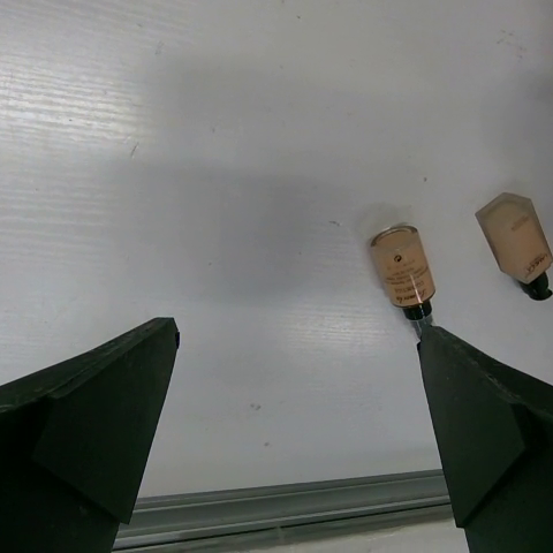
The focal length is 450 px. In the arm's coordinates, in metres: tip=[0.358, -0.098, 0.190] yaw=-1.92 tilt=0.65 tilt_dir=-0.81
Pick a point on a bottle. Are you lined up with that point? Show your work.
Bottle: at (509, 219)
Spot straight below the gripper: (223, 229)
Gap right in the picture ≈ 0.213 m
Gap up in the picture ≈ 0.001 m
Picture right, in the arm's axes = (cos(yaw), sin(yaw)) = (cos(-1.92), sin(-1.92)) = (-0.342, -0.940)
Picture up, in the arm's axes = (-sin(yaw), cos(yaw)) = (0.940, -0.342)
Move = gap right · picture right + gap up · picture up = 0.213 · (-0.342, -0.940) + 0.001 · (0.940, -0.342) = (-0.072, -0.201) m
New position = tip + move = (0.358, -0.098) + (-0.072, -0.201) = (0.286, -0.299) m
Distance to move = √((-0.072)² + (-0.201)²) = 0.214 m
Lined up (within 0.02 m)? 0.214 ≥ 0.02, so no
